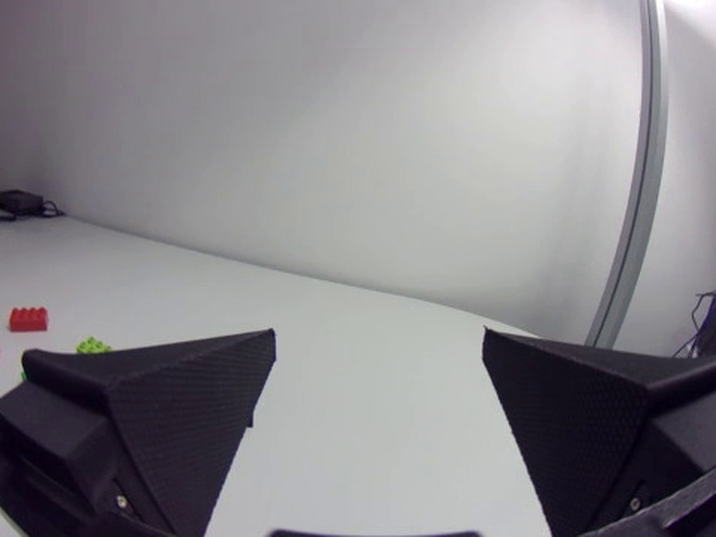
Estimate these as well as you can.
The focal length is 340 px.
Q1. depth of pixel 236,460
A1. about 25.2 centimetres

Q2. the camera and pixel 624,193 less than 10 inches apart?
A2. no

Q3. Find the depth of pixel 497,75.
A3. about 66.1 centimetres

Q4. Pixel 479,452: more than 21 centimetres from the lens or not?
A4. yes

